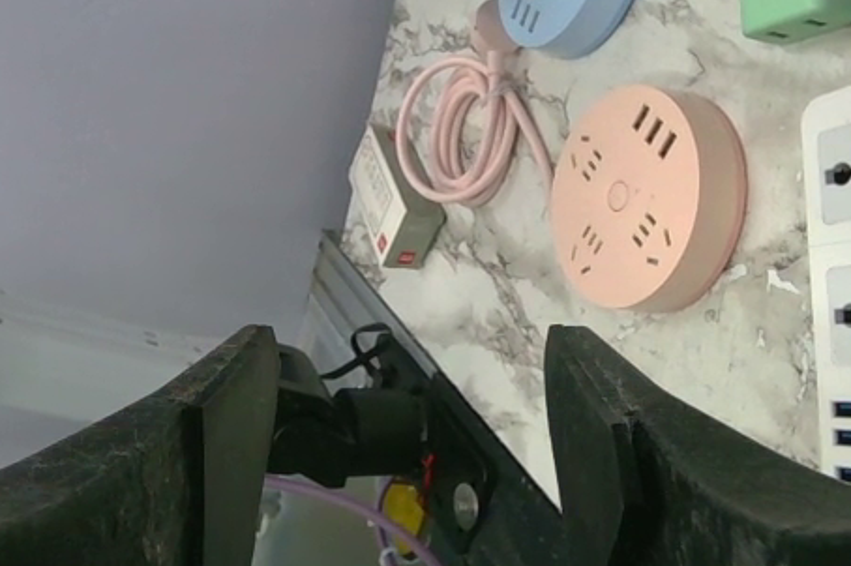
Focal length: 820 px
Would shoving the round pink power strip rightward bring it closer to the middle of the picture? no
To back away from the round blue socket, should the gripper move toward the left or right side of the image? left
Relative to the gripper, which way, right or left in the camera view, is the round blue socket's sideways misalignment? right
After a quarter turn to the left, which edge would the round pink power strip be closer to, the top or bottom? top
